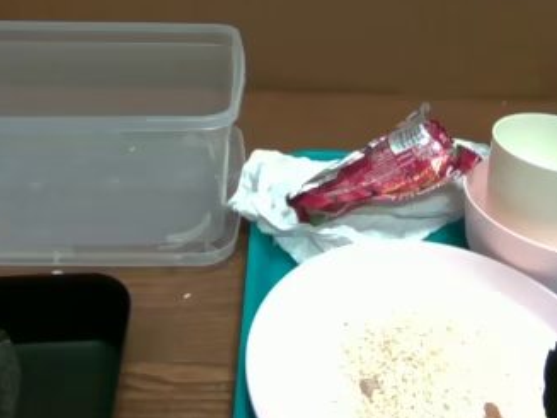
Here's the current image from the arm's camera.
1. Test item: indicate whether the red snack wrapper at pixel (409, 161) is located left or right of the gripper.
right
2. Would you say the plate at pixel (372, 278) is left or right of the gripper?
right
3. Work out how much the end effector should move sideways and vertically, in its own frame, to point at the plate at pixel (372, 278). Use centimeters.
5.3 cm to the right / 14.0 cm down
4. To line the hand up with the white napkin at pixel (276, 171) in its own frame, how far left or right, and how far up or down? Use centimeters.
0.6 cm to the left / 10.4 cm down
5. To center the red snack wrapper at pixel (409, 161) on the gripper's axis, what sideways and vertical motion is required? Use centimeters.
8.0 cm to the right / 8.4 cm down
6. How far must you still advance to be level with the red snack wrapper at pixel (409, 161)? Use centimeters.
25.3 cm
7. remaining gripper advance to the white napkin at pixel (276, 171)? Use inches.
10.9 in
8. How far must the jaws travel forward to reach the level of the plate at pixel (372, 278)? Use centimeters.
20.3 cm
